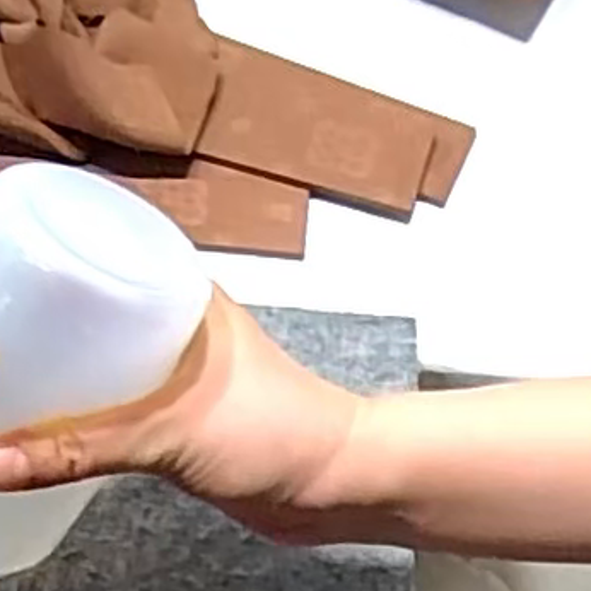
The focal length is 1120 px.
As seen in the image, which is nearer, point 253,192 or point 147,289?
point 147,289

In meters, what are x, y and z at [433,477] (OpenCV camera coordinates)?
(0.043, 0.058, 0.357)

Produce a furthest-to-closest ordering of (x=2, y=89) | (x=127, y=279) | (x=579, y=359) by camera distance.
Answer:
(x=579, y=359), (x=2, y=89), (x=127, y=279)

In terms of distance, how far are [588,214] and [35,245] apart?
667mm

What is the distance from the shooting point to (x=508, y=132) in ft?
2.889

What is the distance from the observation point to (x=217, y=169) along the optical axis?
0.575m

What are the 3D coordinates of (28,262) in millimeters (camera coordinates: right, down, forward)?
(-75, -9, 314)

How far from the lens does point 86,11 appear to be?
57.7cm

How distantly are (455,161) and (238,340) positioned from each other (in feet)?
0.840

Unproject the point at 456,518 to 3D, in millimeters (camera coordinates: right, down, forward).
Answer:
(52, 72, 363)

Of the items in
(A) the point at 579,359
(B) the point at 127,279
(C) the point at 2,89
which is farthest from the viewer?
(A) the point at 579,359

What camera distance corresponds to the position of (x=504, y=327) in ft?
3.050

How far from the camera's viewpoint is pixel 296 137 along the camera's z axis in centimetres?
59.0

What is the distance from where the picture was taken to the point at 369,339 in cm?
52.2

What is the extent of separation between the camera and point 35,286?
0.313 m

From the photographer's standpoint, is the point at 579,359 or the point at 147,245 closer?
the point at 147,245

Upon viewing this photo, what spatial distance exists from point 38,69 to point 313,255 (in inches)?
15.52

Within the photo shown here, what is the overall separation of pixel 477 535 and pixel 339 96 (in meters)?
0.305

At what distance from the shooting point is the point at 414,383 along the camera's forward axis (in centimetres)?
51.4

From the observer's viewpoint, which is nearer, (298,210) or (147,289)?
(147,289)

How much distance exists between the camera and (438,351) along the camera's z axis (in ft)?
3.070

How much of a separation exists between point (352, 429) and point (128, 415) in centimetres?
7.2

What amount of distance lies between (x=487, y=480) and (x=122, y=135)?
0.279m
